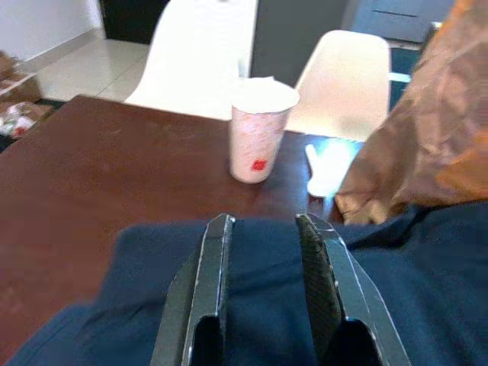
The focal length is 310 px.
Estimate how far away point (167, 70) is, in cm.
104.2
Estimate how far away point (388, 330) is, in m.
0.064
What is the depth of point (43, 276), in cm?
29.4
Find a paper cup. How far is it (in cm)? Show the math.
Position in the image: (253, 163)
Endpoints: (235, 178), (272, 79)
Size in the image = √((272 − 235)² + (178 − 79)²) = 106 px
Actual size ≈ 13.1 cm
Distance from the camera = focal length × actual size ÷ size in the image = 310 × 13.1 ÷ 106 = 38.3 cm
